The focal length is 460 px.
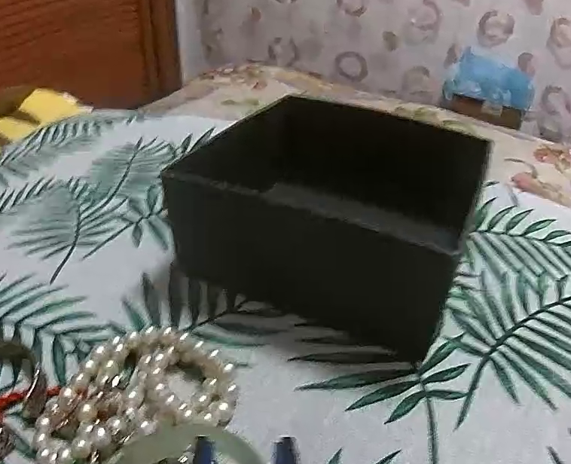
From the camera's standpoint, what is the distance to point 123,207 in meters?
0.285

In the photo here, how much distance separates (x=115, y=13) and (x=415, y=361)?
128.5cm

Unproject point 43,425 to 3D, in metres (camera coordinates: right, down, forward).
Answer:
(-0.091, 0.069, 0.145)

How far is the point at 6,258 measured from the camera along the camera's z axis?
0.798 ft

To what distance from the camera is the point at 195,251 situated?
213 millimetres

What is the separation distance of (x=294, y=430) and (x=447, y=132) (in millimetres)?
183

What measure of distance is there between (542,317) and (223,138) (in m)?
0.185

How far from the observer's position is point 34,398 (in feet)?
0.522

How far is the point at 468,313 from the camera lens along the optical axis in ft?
0.683

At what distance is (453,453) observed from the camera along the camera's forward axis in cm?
14.6

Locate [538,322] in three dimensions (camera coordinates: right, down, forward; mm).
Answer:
(127, 38, 205)

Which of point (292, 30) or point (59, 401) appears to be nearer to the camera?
point (59, 401)

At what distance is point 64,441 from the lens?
145 mm

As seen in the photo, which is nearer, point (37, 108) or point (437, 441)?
point (437, 441)

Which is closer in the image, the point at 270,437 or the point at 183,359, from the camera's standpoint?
the point at 270,437

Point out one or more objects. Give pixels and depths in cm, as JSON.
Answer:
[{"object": "empty black square box", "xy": [322, 238], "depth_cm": 17.3}]

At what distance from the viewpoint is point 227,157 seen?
24.0 cm

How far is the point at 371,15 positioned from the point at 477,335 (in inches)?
80.26
